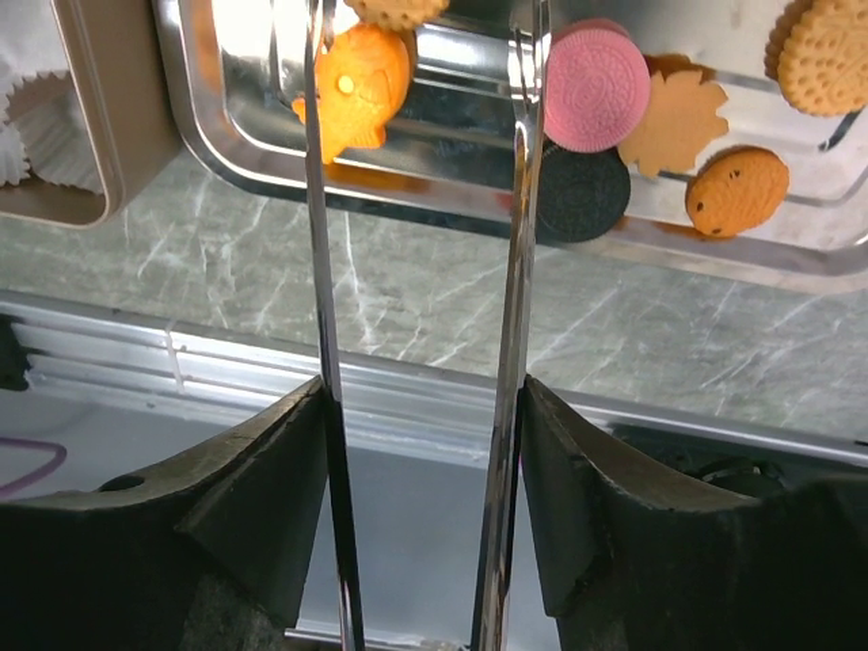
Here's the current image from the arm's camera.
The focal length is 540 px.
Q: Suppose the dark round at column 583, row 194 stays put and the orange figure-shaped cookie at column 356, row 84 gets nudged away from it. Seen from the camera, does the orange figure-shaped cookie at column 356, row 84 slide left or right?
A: left
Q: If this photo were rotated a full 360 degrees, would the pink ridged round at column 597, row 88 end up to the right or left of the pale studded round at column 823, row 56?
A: left
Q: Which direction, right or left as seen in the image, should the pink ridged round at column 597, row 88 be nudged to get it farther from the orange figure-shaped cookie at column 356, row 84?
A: right
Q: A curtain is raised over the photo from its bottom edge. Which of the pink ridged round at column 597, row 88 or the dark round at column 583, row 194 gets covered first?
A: the dark round
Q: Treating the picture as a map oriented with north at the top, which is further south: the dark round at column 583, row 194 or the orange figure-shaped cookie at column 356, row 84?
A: the dark round
